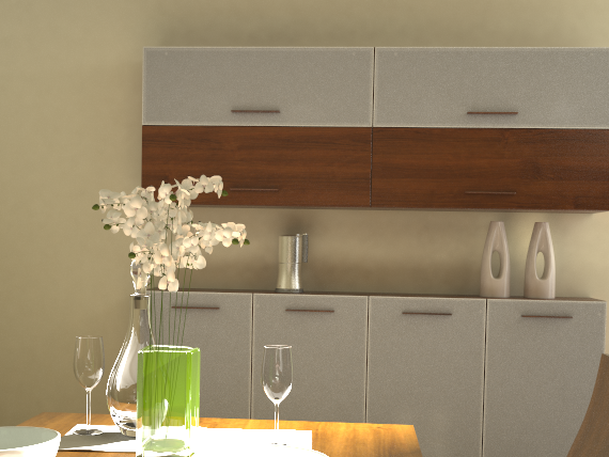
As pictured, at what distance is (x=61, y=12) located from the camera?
519cm

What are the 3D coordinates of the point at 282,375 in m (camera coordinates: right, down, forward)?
(-0.05, 0.33, 2.11)

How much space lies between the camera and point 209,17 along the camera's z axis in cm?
514

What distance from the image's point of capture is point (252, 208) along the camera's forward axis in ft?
16.7

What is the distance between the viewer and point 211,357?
4756 millimetres

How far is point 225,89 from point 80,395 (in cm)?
185

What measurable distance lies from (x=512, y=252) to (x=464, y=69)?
39.3 inches

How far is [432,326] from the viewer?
4695mm

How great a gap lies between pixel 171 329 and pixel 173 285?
296 cm

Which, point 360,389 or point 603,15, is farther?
point 603,15

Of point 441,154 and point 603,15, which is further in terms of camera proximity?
point 603,15

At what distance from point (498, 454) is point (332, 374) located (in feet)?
2.98

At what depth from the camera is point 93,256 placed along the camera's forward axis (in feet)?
16.9

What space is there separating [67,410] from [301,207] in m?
1.72

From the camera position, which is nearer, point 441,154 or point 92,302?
point 441,154

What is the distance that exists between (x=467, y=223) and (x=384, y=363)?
0.90 meters

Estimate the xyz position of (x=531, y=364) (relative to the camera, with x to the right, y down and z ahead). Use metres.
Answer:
(1.12, 0.67, 4.67)

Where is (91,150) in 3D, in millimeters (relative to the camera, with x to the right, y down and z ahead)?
(-1160, -425, 5163)

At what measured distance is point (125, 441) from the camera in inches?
84.9

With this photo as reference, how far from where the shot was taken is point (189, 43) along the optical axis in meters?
5.14

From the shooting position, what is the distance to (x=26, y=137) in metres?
5.18
